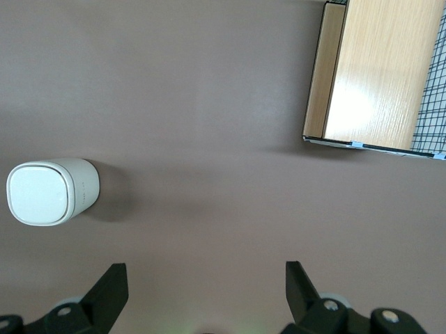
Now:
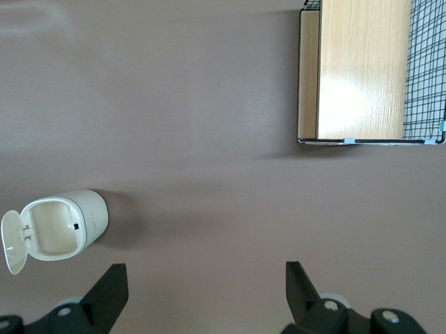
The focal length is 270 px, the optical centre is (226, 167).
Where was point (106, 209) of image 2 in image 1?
[98, 181]
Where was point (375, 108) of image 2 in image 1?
[387, 114]
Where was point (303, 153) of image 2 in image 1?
[306, 151]
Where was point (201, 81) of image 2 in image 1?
[212, 63]
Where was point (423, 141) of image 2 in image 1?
[432, 155]
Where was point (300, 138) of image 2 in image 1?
[305, 135]
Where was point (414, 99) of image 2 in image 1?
[429, 111]
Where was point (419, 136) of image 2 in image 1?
[428, 149]
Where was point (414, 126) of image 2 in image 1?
[424, 138]
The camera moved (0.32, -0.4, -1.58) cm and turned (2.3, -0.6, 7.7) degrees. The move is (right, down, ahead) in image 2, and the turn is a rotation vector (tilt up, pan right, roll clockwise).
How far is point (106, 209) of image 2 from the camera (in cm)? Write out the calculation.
Match in image 1: (98, 181)
Lens distortion: small
With the camera's turn undone = (98, 181) rotated by (-2.3, 0.6, -7.7) degrees = (105, 209)
Shift in x = 105 - 106 = -1 px, too small to triangulate
Estimated depth ≈ 66.4 cm
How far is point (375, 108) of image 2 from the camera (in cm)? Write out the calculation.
Match in image 1: (387, 114)
Lens distortion: small
With the camera's turn undone = (387, 114) rotated by (-2.3, 0.6, -7.7) degrees = (382, 104)
Shift in x = 382 - 375 = 7 px, too small to triangulate
Estimated depth ≈ 48.0 cm
